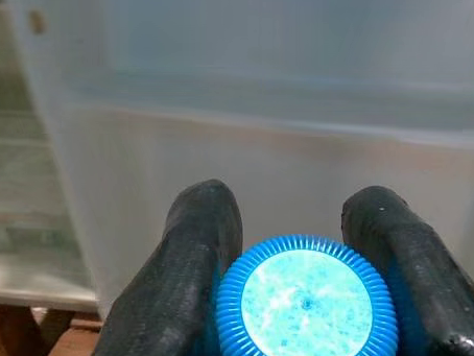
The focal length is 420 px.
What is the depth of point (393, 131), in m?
0.278
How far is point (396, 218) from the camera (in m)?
0.080
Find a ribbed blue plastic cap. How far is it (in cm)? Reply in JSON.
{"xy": [307, 322], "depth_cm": 6.7}
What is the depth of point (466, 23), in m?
0.266
